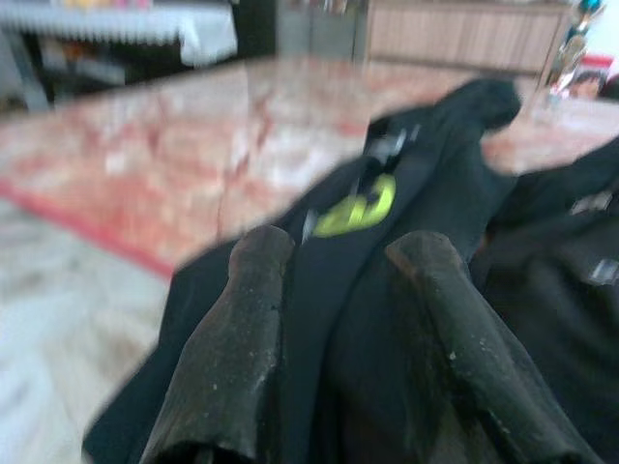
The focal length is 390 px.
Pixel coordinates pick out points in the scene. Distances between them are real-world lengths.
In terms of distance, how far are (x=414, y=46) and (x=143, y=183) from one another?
1082mm

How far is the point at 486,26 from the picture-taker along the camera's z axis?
108.5cm

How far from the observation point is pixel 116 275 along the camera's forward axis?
10.52 inches

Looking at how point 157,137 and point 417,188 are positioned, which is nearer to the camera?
point 417,188

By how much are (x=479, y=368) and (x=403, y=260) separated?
0.033 metres

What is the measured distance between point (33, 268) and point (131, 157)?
0.185 meters

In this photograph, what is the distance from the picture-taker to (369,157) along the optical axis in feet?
0.874

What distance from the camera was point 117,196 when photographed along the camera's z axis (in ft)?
1.159

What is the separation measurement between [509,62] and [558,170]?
3.358ft

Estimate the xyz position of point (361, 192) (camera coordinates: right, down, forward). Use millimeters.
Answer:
(30, -25, 240)

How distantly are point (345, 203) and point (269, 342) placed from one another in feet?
0.589

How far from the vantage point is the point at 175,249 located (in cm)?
28.8

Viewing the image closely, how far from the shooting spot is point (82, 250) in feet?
0.950

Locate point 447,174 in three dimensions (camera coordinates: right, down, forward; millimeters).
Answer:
(87, -38, 254)

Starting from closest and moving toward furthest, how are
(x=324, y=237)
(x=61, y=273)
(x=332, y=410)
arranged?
(x=332, y=410), (x=324, y=237), (x=61, y=273)

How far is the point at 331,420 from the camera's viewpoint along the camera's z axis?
128 mm

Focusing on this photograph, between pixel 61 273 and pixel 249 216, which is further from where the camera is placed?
pixel 249 216

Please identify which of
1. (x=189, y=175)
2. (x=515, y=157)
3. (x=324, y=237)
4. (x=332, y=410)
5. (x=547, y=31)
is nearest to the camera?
(x=332, y=410)

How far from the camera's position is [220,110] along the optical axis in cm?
57.1

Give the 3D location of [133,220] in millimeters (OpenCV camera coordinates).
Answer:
(-147, -10, 321)

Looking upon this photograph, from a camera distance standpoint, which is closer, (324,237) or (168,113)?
(324,237)

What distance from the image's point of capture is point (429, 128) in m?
0.297

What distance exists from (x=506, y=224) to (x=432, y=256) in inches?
7.80
